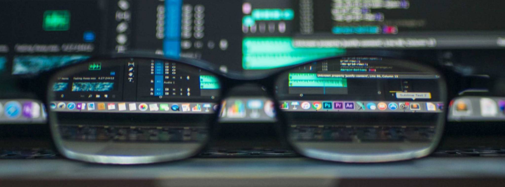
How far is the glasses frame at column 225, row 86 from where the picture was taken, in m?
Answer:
That's 0.101 m.
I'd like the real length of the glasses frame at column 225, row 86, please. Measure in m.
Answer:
around 0.121 m
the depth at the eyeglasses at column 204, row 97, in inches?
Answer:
Close to 4.3 in.
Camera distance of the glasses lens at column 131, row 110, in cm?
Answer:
The depth is 11.7 cm.
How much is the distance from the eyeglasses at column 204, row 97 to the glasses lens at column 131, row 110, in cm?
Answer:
Looks like 2.9 cm.
